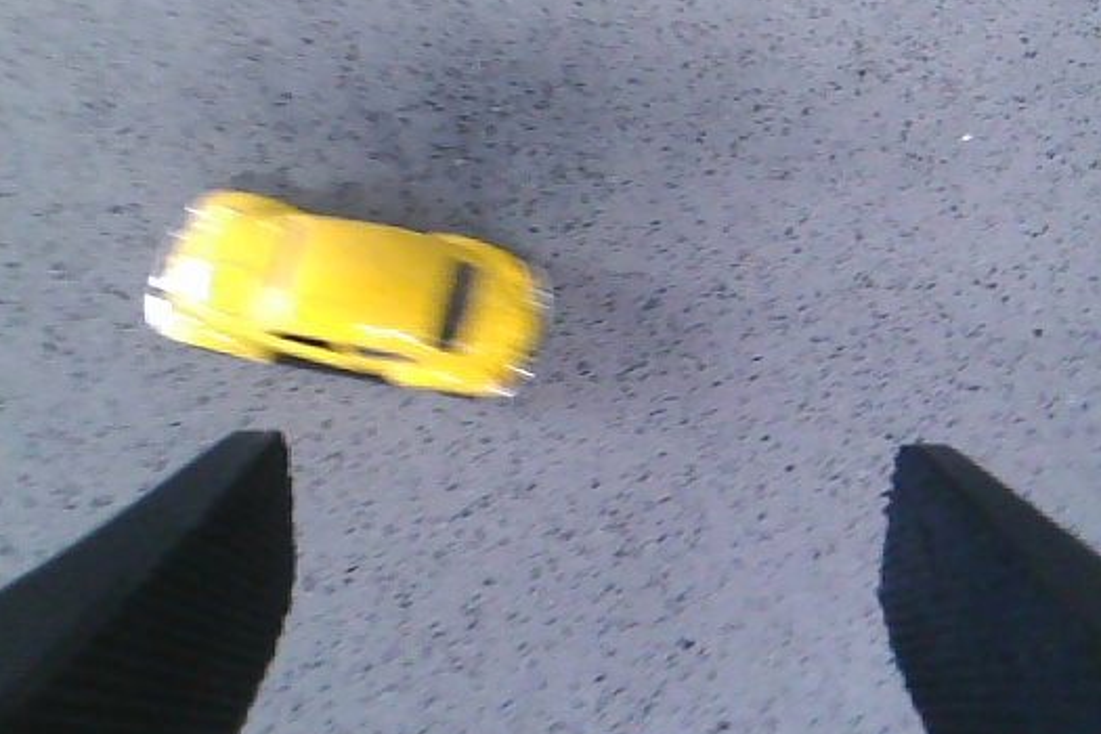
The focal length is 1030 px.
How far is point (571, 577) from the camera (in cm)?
30.3
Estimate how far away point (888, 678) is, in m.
0.299
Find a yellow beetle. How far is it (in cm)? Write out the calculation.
Pixel: (261, 277)
Opposite edges: (333, 368), (363, 223)
Size in pixels = √((363 - 333)² + (368 - 223)²) = 148 px
Real size ≈ 4.2 cm
Depth = focal length · real size / size in pixels = 1030 · 4.2 / 148 = 29.2 cm
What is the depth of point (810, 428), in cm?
31.5
